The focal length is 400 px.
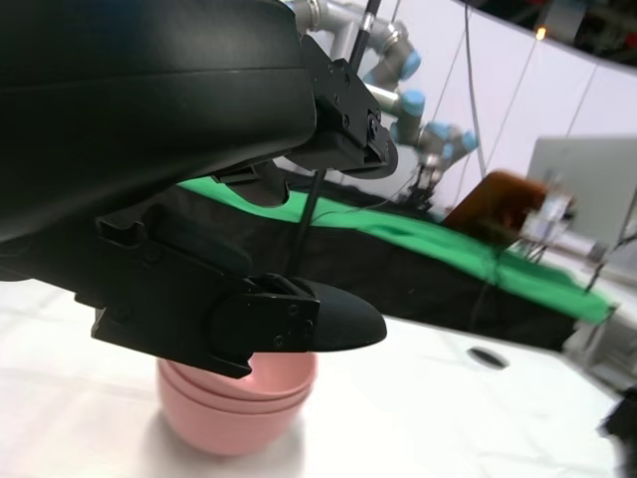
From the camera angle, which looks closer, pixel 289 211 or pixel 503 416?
pixel 503 416

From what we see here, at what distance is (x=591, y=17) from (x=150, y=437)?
4.786 meters

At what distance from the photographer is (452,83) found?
193.2cm

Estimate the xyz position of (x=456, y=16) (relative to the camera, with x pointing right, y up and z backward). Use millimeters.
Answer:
(629, 1058, -1859)

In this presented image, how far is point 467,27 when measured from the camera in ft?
6.087

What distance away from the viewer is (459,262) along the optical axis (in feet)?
2.903

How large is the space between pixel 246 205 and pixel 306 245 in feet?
0.502

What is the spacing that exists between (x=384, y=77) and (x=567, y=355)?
1.227 meters

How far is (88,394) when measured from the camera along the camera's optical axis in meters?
0.299

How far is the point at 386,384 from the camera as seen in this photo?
45.9 centimetres

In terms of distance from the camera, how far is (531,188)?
1022mm

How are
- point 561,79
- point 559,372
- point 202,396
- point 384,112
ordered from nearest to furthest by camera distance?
1. point 202,396
2. point 559,372
3. point 384,112
4. point 561,79

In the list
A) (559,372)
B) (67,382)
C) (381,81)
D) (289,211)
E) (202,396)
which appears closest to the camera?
(202,396)

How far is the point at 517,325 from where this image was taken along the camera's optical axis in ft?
2.961

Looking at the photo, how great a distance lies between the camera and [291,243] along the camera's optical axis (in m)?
0.860

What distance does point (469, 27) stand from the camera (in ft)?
6.163

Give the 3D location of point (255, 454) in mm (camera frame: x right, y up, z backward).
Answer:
(-52, -164, -297)

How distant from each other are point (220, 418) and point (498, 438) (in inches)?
12.83

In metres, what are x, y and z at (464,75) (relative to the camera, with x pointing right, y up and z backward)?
(0.691, 0.806, -1.930)

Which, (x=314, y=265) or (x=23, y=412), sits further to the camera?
(x=314, y=265)

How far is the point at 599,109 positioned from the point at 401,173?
113.3 cm

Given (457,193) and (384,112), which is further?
(457,193)

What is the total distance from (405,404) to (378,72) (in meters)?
1.492
